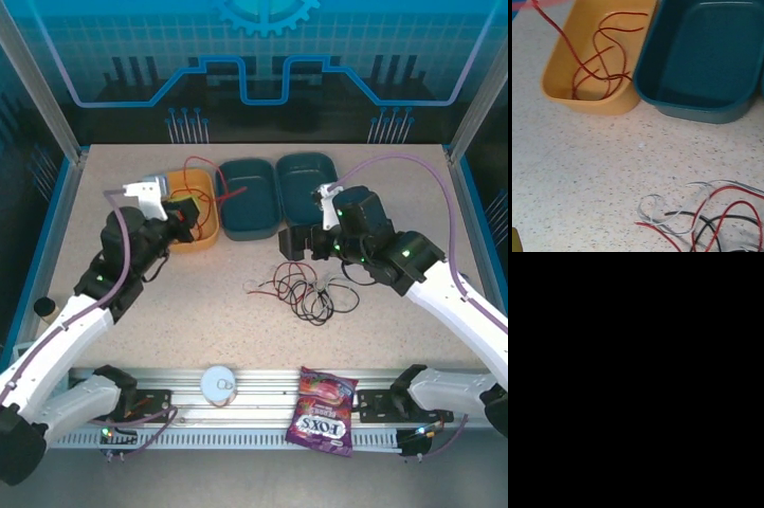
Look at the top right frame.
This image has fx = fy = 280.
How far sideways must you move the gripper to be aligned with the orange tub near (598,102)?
81 millimeters left
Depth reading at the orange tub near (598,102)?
385 millimeters
